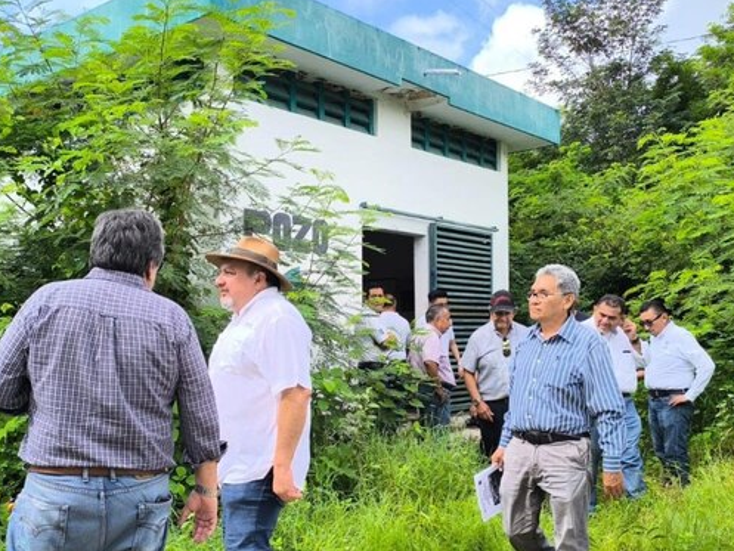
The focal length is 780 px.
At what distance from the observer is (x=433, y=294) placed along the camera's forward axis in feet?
27.6

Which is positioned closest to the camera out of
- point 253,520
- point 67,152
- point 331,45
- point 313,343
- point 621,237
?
point 253,520

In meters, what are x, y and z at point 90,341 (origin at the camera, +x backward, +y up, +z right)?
(-2.32, -0.20, -0.83)

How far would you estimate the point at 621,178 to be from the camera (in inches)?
634

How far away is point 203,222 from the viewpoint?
5.58 m

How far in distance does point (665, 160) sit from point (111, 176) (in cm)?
790

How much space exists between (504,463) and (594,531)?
122cm

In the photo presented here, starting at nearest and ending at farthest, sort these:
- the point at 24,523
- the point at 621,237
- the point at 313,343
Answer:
the point at 24,523 → the point at 313,343 → the point at 621,237

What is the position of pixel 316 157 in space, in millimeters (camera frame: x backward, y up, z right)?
(-8036, 1193, -513)

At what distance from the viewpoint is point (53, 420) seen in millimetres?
2281

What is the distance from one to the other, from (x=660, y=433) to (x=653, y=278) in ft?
11.1

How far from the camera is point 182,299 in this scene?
5508 millimetres

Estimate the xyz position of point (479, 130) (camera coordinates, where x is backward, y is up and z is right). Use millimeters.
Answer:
(-10579, 1910, 1488)

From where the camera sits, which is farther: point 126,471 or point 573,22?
point 573,22

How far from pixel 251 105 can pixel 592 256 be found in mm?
7569

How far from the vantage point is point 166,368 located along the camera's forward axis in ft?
7.99

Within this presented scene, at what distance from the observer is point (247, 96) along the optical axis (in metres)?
5.60

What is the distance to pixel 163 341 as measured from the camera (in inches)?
95.7

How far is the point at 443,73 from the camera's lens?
918cm

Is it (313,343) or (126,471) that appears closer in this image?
(126,471)

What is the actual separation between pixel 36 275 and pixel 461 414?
574 cm

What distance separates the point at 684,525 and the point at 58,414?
150 inches

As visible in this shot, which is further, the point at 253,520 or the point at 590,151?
the point at 590,151
